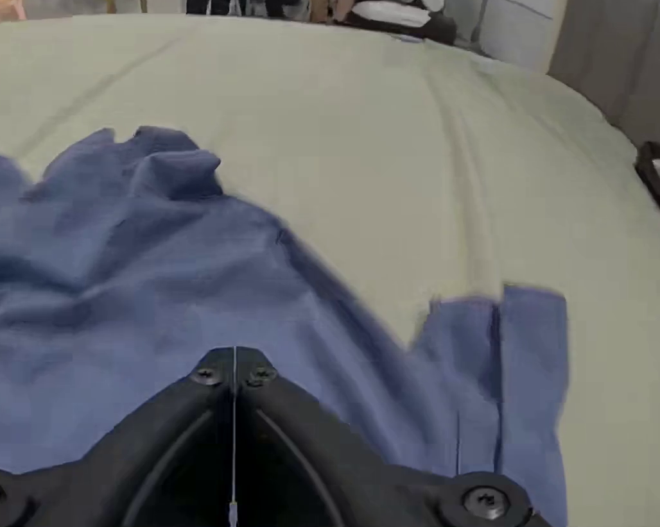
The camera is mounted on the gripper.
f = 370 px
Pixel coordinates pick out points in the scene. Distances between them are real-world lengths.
Going straight from pixel (504, 271) to pixel (499, 447) covers 5.3 inches.
Going straight from pixel (35, 125) to pixel (467, 367) covers 17.2 inches.
Going straight from pixel (276, 6) to pixel (192, 11) covers 27.1 inches.
The picture puts pixel (35, 125) at a depth of 10.7 inches.
Measured from the camera, pixel (467, 367) is 8.1 inches away.
